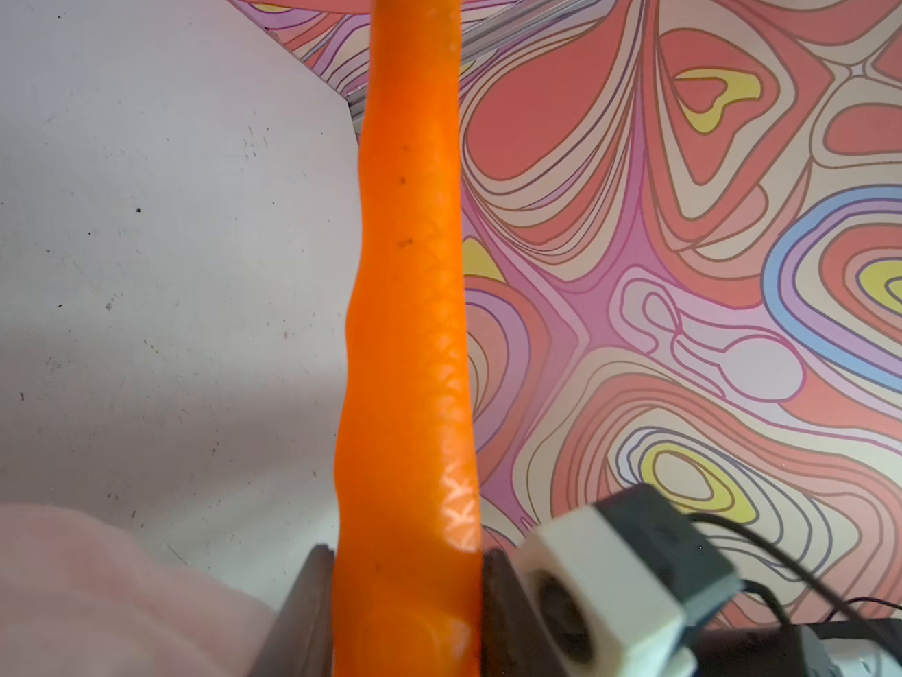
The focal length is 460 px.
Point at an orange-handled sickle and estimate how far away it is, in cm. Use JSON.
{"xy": [407, 578], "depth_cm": 7.4}
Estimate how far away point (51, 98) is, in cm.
31.6
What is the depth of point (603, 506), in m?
0.12
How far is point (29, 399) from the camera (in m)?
0.26
